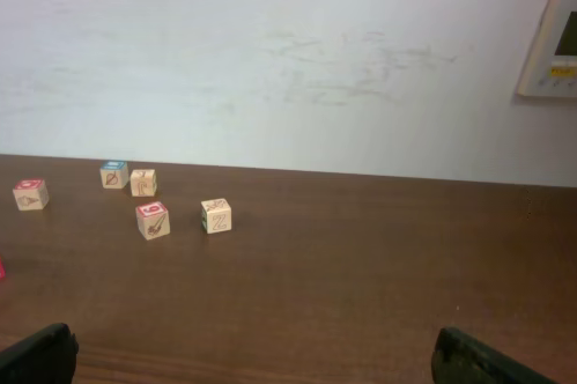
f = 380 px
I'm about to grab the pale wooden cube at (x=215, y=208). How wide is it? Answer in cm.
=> Best guess: 3.5cm.
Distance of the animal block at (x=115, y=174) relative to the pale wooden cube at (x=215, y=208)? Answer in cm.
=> It comes to 18.9cm.
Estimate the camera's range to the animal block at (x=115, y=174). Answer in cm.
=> Around 54.3cm.
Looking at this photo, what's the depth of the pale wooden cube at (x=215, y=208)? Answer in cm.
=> 44.6cm, roughly.
